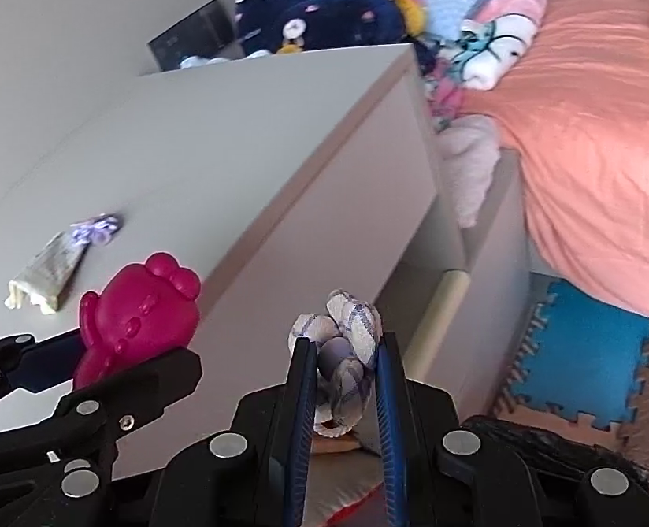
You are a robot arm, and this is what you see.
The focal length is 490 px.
Tell me how far into the scene the spot at <416, 162> sits, measured from the camera. Use cm.
47.5 centimetres
how much farther is the spot at <613, 108> compared to the spot at <44, 280>
Use cm.
35.1 centimetres
What's the camera depth reading for the spot at <99, 454> in cm?
11.1 centimetres
Is it the case that the spot at <409, 174> lies farther from the camera than the spot at <191, 372>?
Yep
